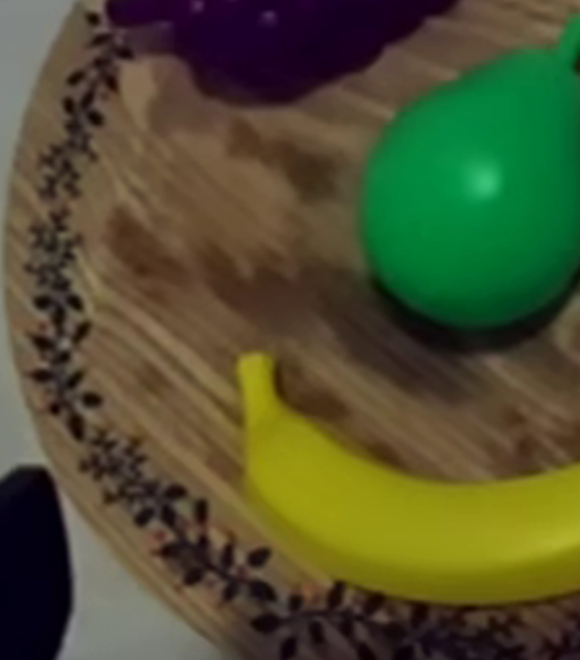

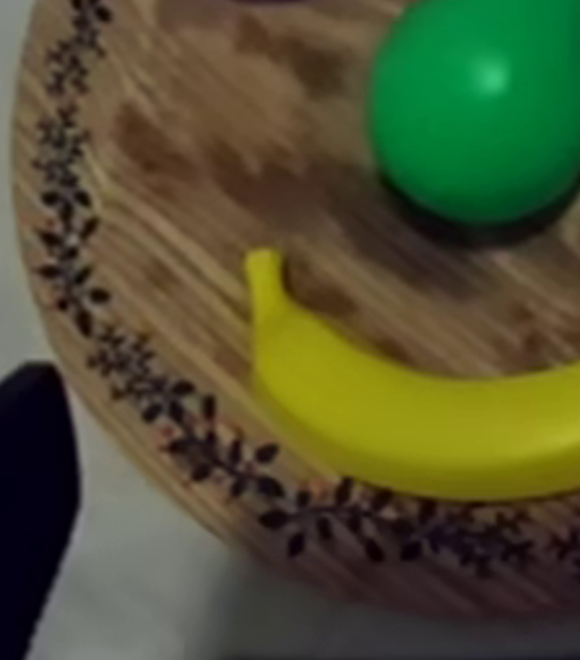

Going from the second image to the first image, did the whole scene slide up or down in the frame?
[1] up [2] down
[2] down
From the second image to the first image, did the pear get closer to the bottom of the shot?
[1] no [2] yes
[2] yes
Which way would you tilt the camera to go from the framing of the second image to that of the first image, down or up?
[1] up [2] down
[1] up
